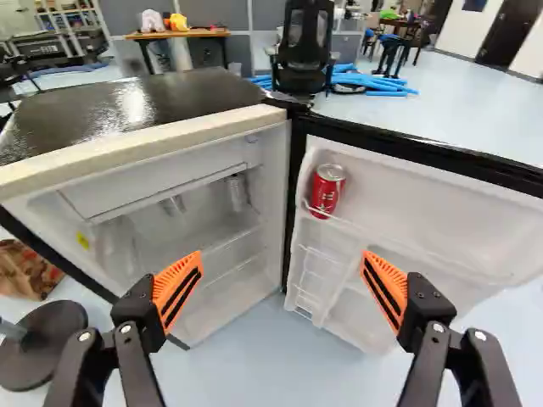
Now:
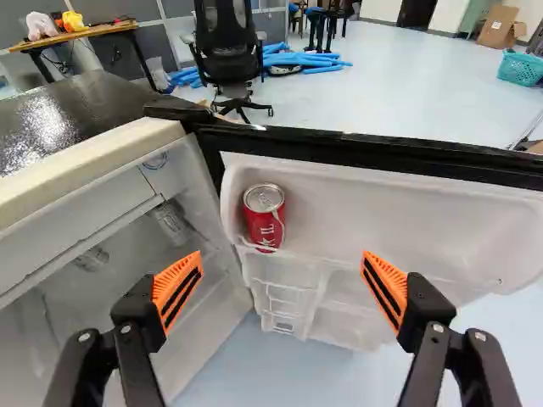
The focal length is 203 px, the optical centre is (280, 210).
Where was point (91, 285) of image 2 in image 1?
[166, 227]
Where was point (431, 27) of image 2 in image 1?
[512, 68]
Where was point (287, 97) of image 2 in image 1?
[346, 114]
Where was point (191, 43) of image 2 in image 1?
[272, 55]
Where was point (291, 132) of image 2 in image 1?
[364, 128]
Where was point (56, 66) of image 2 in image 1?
[156, 57]
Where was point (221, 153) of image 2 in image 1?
[308, 136]
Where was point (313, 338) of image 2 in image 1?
[327, 329]
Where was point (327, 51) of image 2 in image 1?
[395, 77]
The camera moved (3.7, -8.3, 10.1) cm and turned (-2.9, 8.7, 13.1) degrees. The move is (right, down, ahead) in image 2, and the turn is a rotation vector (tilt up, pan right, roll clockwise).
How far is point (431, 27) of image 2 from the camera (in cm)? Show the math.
In image 1: (512, 68)
Lens distortion: too large to triangulate
Estimated depth ≈ 473.9 cm
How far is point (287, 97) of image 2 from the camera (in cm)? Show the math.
In image 1: (346, 114)
Lens distortion: small
Corrected for the turn = (346, 114) rotated by (2.9, -8.7, -13.1) degrees = (291, 95)
Shift in x = 291 - 287 = 4 px, too small to triangulate
Estimated depth ≈ 231.3 cm
